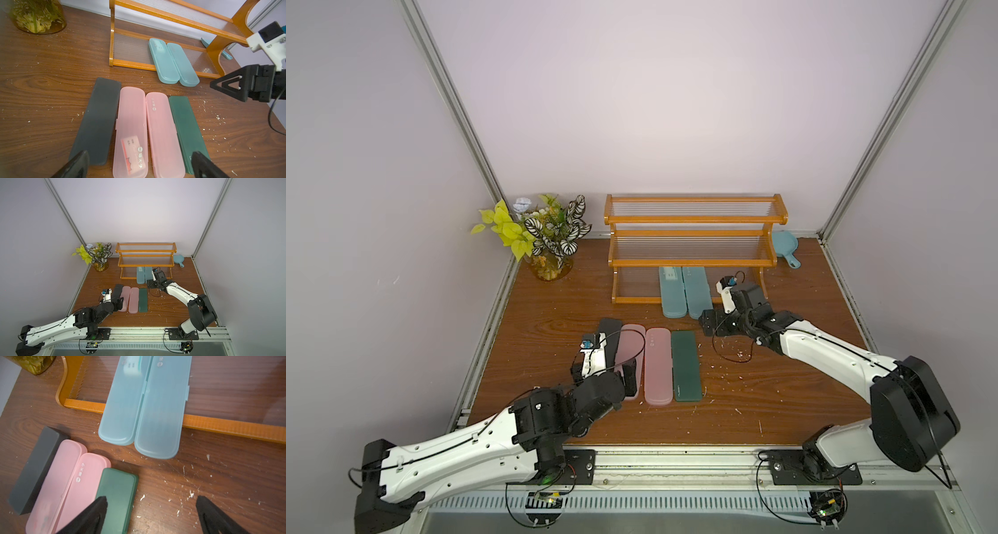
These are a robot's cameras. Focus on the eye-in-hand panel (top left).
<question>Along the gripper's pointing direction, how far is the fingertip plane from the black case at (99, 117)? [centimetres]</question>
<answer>11.8 centimetres</answer>
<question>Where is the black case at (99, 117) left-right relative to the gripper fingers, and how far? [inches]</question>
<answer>left: 3.9 inches</answer>
